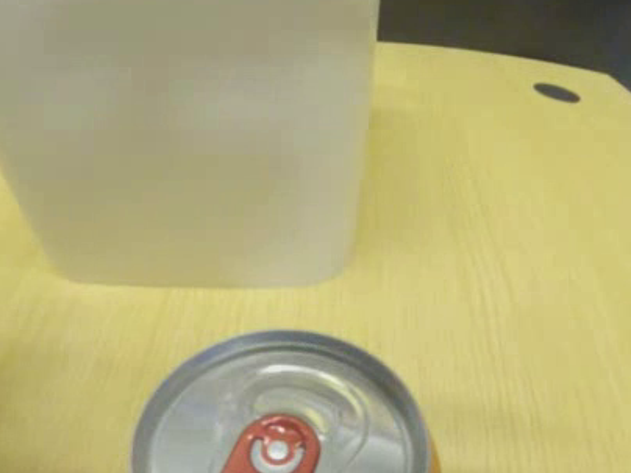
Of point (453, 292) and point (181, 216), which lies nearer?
point (181, 216)

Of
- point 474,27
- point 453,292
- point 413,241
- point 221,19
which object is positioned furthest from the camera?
point 474,27

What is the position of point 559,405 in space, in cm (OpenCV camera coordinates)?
(11.1, 8.0, 19.3)

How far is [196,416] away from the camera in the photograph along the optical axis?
9.6 centimetres

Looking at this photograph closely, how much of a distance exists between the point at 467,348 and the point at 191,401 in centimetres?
15.8

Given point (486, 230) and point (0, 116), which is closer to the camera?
point (0, 116)

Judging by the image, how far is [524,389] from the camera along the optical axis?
202 millimetres

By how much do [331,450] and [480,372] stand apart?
14.0 cm

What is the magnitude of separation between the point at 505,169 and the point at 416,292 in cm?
16.6

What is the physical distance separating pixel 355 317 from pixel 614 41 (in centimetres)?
63.8

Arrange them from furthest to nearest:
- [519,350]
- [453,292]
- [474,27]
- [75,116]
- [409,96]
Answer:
[474,27] > [409,96] > [453,292] > [519,350] > [75,116]

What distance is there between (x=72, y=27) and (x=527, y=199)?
0.292 m

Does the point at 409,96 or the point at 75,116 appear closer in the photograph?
the point at 75,116

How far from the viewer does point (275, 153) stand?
204mm

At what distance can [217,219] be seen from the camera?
227 millimetres

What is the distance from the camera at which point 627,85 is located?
60.0 centimetres

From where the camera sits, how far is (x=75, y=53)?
0.164 m

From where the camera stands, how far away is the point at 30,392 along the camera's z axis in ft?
0.656

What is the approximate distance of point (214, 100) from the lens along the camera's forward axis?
0.606 ft

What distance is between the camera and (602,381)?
0.202 metres

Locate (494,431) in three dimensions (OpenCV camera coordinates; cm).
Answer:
(7.6, 8.9, 18.5)

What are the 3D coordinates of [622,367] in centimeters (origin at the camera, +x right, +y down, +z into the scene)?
(15.5, 6.5, 20.8)

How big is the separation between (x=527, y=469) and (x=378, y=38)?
628 millimetres
